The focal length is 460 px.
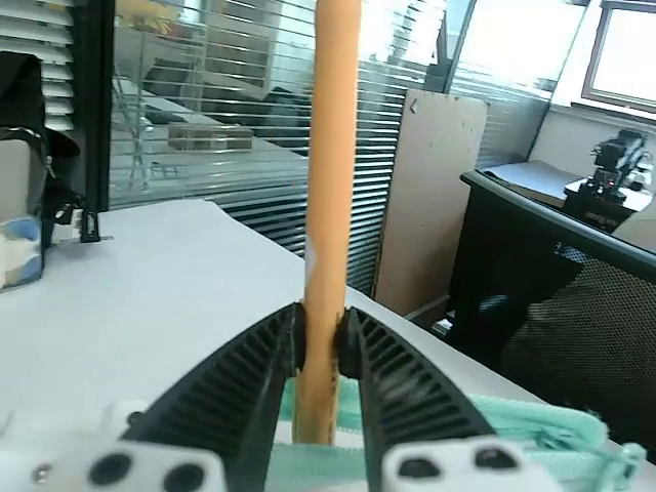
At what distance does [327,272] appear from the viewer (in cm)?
13.3

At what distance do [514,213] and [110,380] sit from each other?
0.488m

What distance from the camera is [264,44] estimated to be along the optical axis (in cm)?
86.3

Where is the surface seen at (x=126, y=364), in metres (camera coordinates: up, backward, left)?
(-0.107, -0.419, 0.192)

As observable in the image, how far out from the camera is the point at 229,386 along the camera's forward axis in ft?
0.329

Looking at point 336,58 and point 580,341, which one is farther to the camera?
point 580,341

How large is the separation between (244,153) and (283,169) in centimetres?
11.8

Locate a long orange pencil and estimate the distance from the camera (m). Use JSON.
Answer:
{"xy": [337, 154], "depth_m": 0.129}

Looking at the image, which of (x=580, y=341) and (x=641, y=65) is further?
(x=641, y=65)

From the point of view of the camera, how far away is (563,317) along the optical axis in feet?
1.948

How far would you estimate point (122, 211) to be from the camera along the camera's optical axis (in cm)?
70.8

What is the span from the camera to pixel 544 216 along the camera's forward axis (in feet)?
1.830

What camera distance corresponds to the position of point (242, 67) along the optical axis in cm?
84.6

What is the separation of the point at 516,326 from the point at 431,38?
87.6 cm

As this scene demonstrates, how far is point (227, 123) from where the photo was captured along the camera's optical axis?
2.847 feet

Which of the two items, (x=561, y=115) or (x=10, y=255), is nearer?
(x=10, y=255)

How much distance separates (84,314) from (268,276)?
0.226 meters

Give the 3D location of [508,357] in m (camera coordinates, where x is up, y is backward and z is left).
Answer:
(-0.158, -0.659, -0.242)
